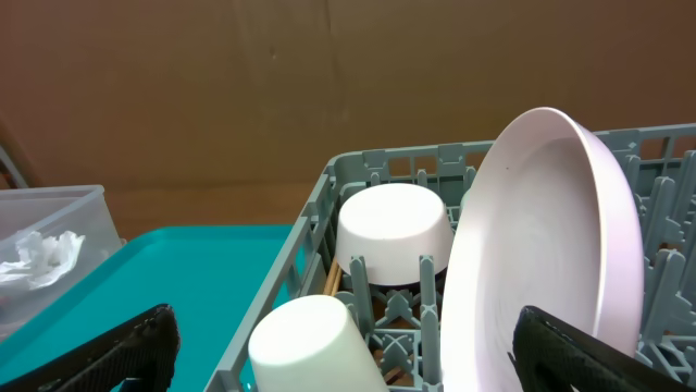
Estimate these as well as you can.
Depth-wise, along the approach, the cup at (310, 355) lies in front of the fingers by 4.5 cm.
Relative to where the jaws point in the wrist view, the cup at (310, 355) is 6.4 cm down.
I need to move sideways to line up with the cup at (310, 355), and the move is 1.6 cm left.
The distance between the lens and the round bowl at (395, 229) is 30.1 cm.
Relative to the gripper, the round bowl at (395, 229) is on the right.
